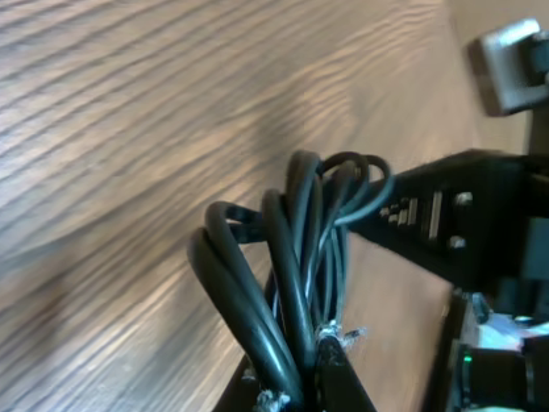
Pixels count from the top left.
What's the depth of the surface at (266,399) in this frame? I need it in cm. Roughly 6.9 centimeters from the viewpoint.
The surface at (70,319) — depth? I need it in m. Looks like 0.174 meters.
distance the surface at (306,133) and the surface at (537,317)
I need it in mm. Straight line: 207 millimeters.
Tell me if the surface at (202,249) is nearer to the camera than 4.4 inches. yes
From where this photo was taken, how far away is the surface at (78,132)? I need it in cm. It's 18.6 centimeters away.
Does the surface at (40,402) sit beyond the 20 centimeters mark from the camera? no
